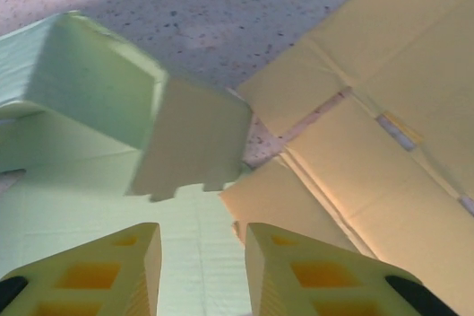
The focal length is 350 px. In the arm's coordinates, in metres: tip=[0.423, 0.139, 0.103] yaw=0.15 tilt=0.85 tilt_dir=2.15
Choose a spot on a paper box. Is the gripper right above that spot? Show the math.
Paper box: at (402, 45)
Spot straight below the gripper: (282, 228)
Gap right in the picture ≈ 0.064 m
Gap up in the picture ≈ 0.082 m
Picture right, in the arm's axes = (cos(yaw), sin(yaw)) = (cos(0.15), sin(0.15)) = (0.989, 0.149)
Picture up, in the arm's axes = (-sin(yaw), cos(yaw)) = (-0.149, 0.989)
Move = gap right · picture right + gap up · picture up = 0.064 · (0.989, 0.149) + 0.082 · (-0.149, 0.989) = (0.051, 0.091) m
Goal = tip + move = (0.423, 0.139) + (0.051, 0.091) = (0.474, 0.230) m
Distance to move = √(0.051² + 0.091²) = 0.104 m
Lined up (within 0.02 m)? 0.104 ≥ 0.02, so no
